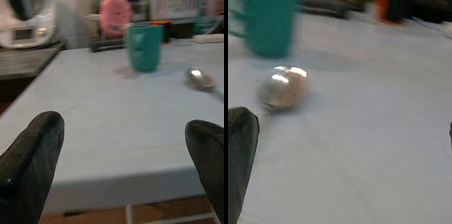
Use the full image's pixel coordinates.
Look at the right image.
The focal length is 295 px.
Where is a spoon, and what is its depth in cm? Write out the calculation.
Location: (281, 86)
Endpoints: (259, 88), (306, 88)
Apparent size = 306 - 259 = 47 px
Actual size ≈ 4.7 cm
Distance from the camera = focal length × actual size / apparent size = 295 × 4.7 / 47 = 29.5 cm
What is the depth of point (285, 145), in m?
0.228
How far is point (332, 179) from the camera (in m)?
0.199
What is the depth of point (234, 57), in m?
0.387
